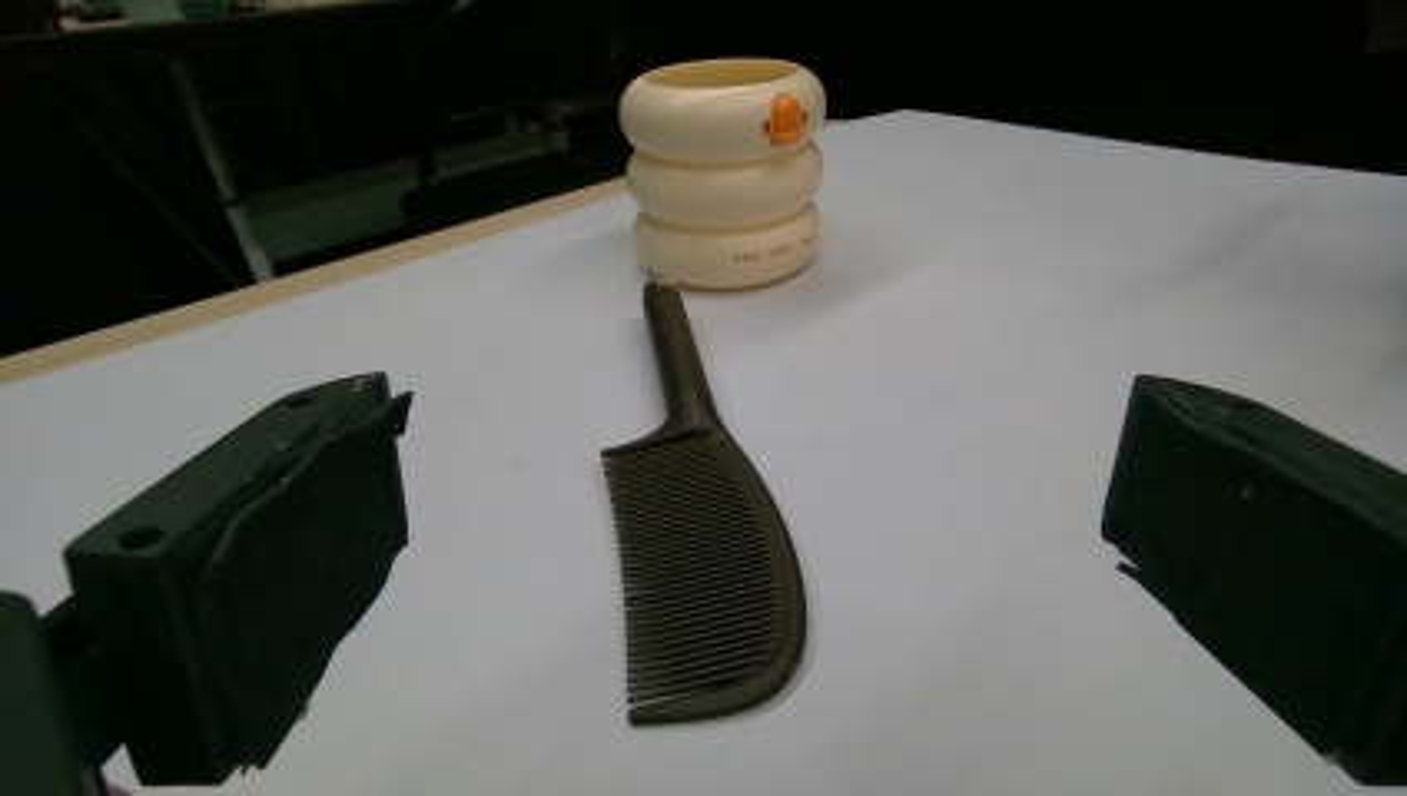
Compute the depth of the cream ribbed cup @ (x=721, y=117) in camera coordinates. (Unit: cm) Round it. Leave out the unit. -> 32
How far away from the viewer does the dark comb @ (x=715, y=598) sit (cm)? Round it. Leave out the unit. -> 20
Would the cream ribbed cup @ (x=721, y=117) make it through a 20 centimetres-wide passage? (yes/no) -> Yes
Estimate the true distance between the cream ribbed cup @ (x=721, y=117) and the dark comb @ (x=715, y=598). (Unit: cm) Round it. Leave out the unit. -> 22
